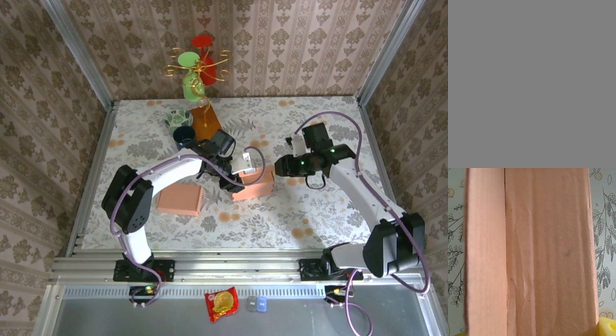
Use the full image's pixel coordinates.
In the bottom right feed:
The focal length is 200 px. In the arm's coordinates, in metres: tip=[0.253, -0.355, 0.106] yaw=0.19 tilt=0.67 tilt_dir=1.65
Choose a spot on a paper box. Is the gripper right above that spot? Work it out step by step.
Paper box: at (543, 260)
Spot straight below the gripper: (553, 328)
Error right in the picture ≈ -0.006 m
Error up in the picture ≈ 0.029 m
Picture right, in the arm's axes = (cos(yaw), sin(yaw)) = (cos(0.19), sin(0.19)) = (0.982, 0.189)
Picture up, in the arm's axes = (-sin(yaw), cos(yaw)) = (-0.189, 0.982)
Move = error right × picture right + error up × picture up = -0.006 × (0.982, 0.189) + 0.029 × (-0.189, 0.982) = (-0.011, 0.027) m
New position = tip + move = (0.253, -0.355) + (-0.011, 0.027) = (0.242, -0.328) m
Length of the move = √((-0.011)² + 0.027²) = 0.029 m
Lined up (within 0.02 m)? 0.029 ≥ 0.02, so no
